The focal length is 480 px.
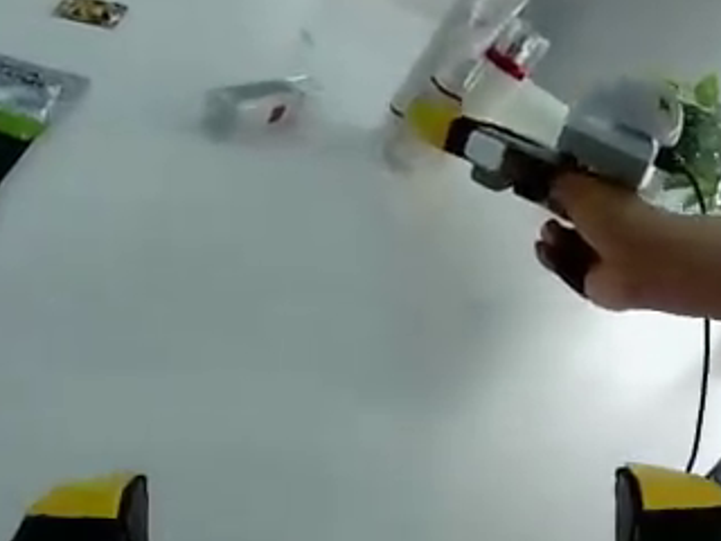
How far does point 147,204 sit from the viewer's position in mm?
233

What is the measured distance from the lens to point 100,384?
160 millimetres

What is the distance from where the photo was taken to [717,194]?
86.6 cm

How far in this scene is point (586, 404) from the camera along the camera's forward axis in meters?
0.319

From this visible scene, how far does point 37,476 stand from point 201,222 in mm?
157

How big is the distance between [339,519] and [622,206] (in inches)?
9.29

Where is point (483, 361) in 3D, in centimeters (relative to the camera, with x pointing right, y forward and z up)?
(7.7, 29.1, -5.8)

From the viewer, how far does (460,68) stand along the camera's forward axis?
36.0 cm

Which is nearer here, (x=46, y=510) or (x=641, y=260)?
(x=46, y=510)

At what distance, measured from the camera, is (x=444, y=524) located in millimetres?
195

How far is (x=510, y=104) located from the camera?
864 mm

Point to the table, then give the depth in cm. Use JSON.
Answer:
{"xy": [287, 366], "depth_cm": 21.4}

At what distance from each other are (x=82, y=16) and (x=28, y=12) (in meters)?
0.052

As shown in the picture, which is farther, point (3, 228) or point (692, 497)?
point (3, 228)

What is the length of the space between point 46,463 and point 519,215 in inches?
18.54

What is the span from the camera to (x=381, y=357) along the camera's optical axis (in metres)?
0.249

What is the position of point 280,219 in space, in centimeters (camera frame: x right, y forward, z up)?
(-4.8, 28.1, 3.0)

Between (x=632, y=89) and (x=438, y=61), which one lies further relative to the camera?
(x=438, y=61)
